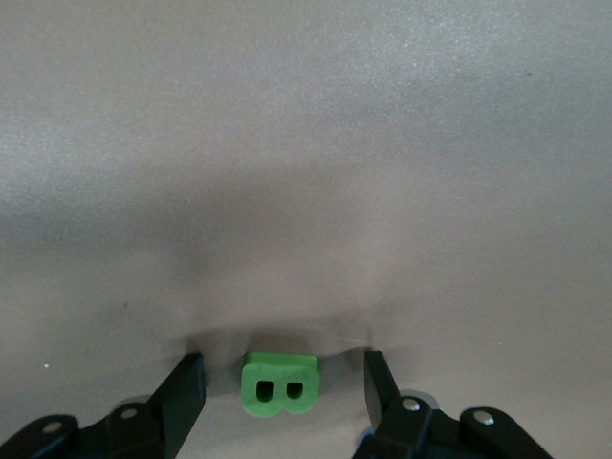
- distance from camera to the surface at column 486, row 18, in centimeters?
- 12.6 centimeters
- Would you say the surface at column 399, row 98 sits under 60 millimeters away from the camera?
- No
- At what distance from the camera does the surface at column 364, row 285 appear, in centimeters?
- 14.6 centimeters
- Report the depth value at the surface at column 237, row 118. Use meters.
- 0.128 meters
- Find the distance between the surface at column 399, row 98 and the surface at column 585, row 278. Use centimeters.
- 10.8 centimeters
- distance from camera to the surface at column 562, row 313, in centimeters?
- 15.5 centimeters
